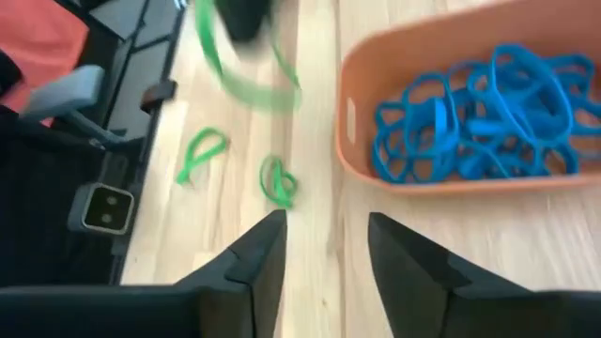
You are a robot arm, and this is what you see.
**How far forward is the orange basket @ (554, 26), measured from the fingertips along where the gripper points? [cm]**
9.2 centimetres

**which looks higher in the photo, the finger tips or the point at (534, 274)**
the finger tips

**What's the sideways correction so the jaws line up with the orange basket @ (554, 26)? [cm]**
13.2 centimetres right

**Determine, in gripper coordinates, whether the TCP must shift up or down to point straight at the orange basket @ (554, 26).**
up

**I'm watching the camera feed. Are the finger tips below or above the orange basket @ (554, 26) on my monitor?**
below

